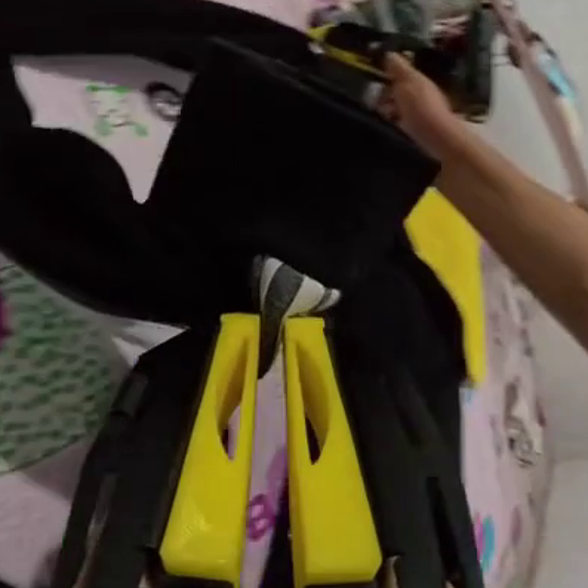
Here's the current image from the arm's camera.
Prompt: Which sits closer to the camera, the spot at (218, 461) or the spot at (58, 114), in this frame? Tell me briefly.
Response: Looks like the spot at (218, 461).

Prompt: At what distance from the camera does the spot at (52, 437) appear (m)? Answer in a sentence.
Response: It's about 0.194 m away.

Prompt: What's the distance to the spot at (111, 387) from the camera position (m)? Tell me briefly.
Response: About 0.231 m.

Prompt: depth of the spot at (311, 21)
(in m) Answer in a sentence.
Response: It's about 0.623 m away.

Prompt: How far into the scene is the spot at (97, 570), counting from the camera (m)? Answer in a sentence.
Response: It's about 0.054 m away.

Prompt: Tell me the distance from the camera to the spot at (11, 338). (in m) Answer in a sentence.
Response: The camera is 0.191 m from the spot at (11, 338).

